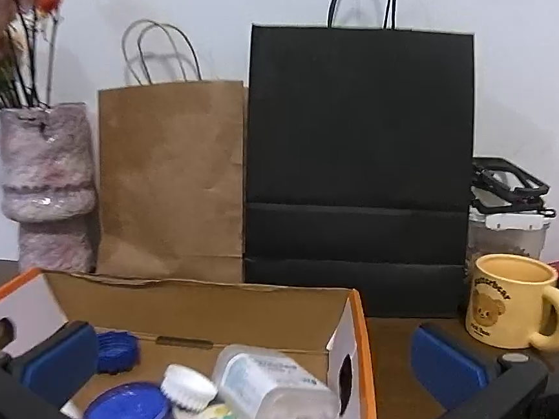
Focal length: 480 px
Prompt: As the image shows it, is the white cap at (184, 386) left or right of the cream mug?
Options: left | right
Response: left

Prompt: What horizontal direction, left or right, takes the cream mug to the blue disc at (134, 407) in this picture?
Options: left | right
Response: left

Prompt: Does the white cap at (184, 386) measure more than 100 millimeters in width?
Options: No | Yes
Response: No

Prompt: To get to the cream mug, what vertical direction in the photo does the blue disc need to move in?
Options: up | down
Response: up

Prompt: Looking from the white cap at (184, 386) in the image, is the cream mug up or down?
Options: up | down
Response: up

